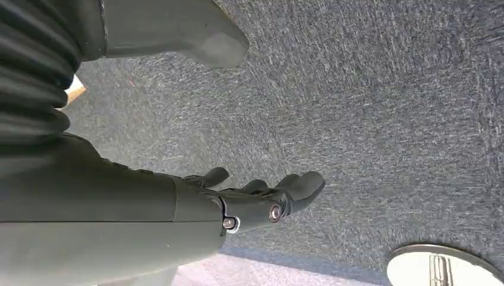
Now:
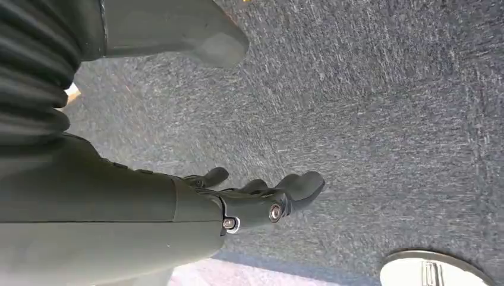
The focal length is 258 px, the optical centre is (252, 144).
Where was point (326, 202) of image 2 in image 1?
[332, 196]
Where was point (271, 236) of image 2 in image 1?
[276, 231]
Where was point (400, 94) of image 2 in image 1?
[408, 84]
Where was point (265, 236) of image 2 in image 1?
[271, 231]
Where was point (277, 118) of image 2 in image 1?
[281, 111]
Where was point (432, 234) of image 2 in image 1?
[441, 227]
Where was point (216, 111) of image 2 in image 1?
[219, 105]
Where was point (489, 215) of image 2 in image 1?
[500, 208]
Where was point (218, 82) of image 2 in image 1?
[222, 75]
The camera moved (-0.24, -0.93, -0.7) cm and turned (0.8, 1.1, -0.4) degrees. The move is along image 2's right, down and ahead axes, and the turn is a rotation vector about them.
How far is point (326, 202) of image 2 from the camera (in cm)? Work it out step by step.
In image 1: (332, 196)
Lens distortion: small
Without the rotation = (332, 196) rotated by (-0.8, -1.1, 0.4) degrees = (326, 200)
Shift in y = 200 − 202 = -2 px, too small to triangulate
Estimated depth ≈ 87.9 cm
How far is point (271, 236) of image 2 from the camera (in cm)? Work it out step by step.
In image 1: (276, 231)
Lens distortion: small
Without the rotation = (276, 231) rotated by (-0.8, -1.1, 0.4) degrees = (270, 235)
Shift in x = 270 − 271 = -1 px, too small to triangulate
Estimated depth ≈ 114.5 cm
